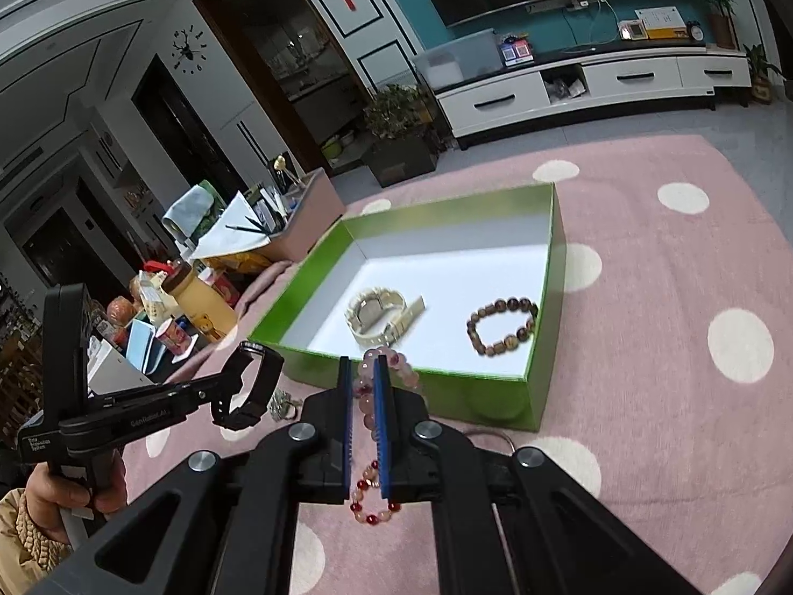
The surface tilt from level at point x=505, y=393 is 90°.
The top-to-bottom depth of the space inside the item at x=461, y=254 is 7.3 centimetres.
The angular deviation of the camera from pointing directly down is 53°.
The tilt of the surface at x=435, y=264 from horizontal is 1°.
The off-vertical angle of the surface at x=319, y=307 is 3°.
